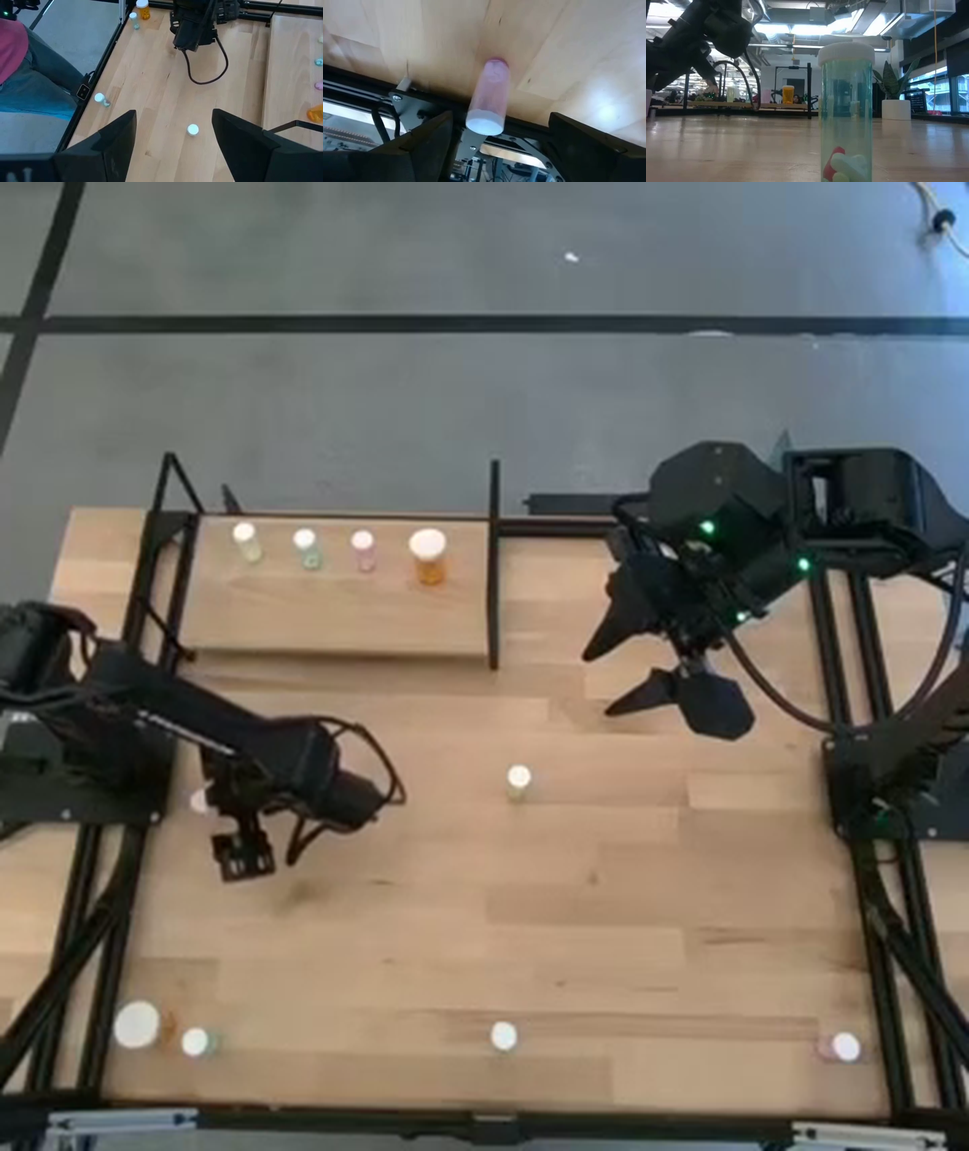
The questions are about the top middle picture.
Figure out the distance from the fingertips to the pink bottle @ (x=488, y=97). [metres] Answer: Roughly 0.020 metres
